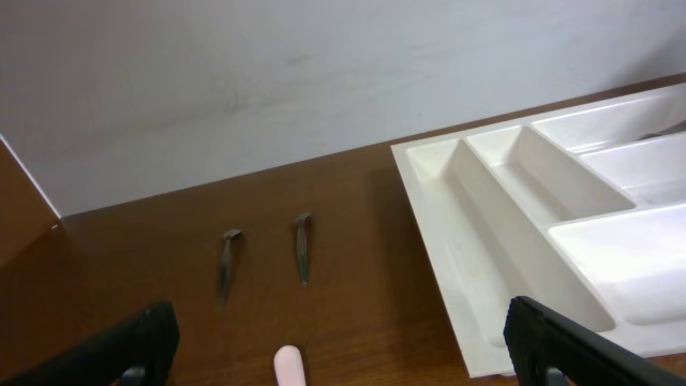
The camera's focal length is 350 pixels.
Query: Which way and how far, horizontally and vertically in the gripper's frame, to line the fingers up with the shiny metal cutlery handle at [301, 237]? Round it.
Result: left by 5 centimeters and down by 16 centimeters
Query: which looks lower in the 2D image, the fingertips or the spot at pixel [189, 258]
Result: the fingertips
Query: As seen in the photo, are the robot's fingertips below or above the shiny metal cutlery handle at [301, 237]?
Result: below
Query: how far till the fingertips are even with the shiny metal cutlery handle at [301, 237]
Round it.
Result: 29 centimeters
